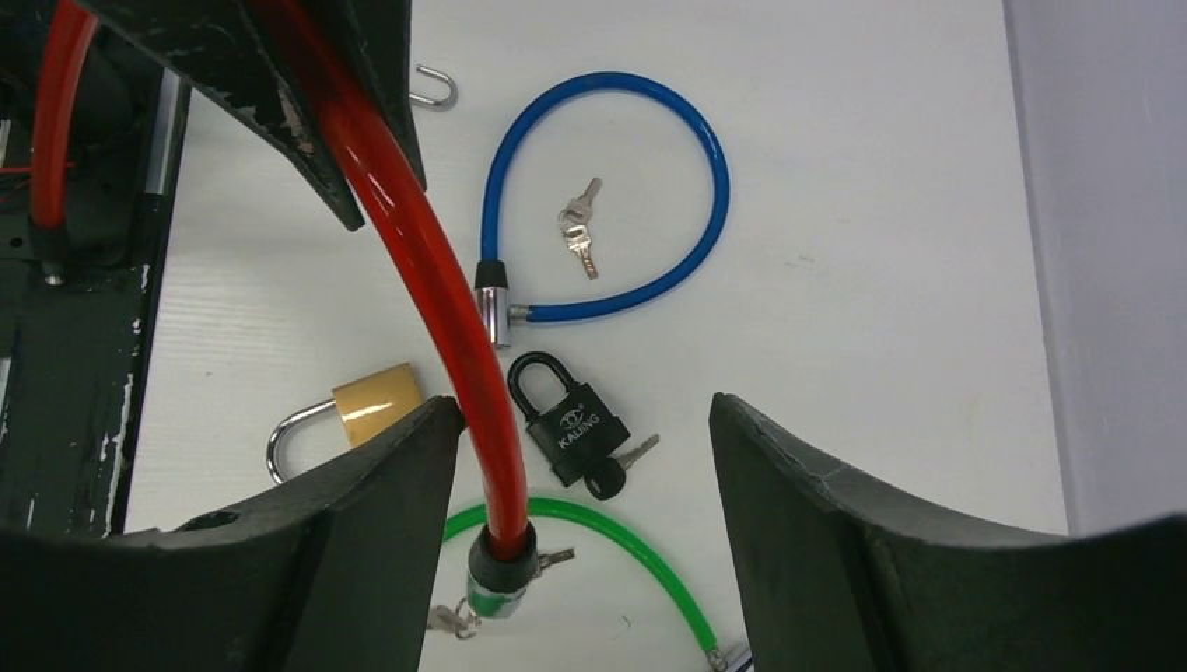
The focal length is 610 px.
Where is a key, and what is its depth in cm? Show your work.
Pixel: (608, 475)
Opposite edges: (591, 491), (658, 440)
Span in the image = √((658 − 591)² + (491 − 440)²) = 84 px
Physical span ≈ 6.0 cm
Depth = focal length × physical span / span in the image = 610 × 6.0 / 84 = 43.6 cm
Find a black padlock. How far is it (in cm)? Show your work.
Pixel: (578, 433)
Opposite edges: (515, 360), (599, 461)
Span in the image = √((599 − 515)² + (461 − 360)²) = 131 px
Physical span ≈ 8.8 cm
Depth = focal length × physical span / span in the image = 610 × 8.8 / 131 = 41.0 cm
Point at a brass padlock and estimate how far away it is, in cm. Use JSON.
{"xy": [373, 399], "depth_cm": 37.8}
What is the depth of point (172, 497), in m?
0.357
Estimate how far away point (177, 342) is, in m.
0.373
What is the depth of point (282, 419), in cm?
37.9
